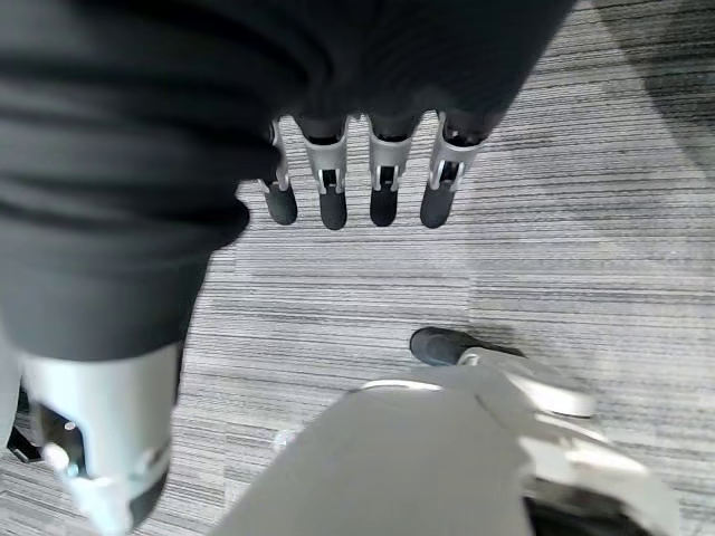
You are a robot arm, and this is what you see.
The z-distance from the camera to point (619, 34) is 46.1 cm.
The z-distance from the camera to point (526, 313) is 50.2 cm.
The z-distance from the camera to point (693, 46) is 44.0 cm.
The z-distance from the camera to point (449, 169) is 13.5 cm.
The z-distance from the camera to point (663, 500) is 18.8 cm.
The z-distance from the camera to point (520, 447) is 12.3 cm.
